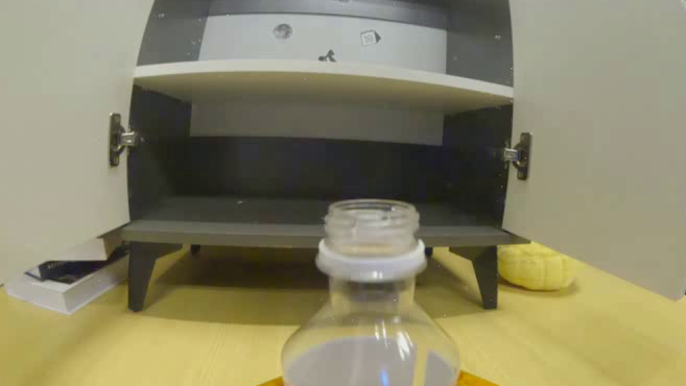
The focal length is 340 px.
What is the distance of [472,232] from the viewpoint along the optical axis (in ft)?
1.246

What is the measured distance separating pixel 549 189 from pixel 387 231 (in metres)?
0.297

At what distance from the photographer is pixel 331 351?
0.094 meters

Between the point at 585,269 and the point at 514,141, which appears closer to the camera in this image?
the point at 514,141

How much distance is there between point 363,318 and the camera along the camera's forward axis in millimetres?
97

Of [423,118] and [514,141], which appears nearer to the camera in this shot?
[514,141]

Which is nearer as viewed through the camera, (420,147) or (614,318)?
(614,318)

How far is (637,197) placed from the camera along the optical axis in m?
0.195

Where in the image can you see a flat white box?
(61,293)

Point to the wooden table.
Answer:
[88, 369]

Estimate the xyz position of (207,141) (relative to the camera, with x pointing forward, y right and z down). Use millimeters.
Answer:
(552, -241, -105)

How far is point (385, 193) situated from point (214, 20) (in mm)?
528

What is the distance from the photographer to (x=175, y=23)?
412mm

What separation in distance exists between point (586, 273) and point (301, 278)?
558 mm

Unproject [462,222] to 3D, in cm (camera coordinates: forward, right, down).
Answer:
(42.7, 16.0, 4.5)

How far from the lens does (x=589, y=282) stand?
0.486 m

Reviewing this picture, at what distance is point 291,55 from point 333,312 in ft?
1.983

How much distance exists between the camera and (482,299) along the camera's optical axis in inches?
16.44

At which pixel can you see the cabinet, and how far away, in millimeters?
(317, 77), 353 millimeters

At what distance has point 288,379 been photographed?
0.321 feet
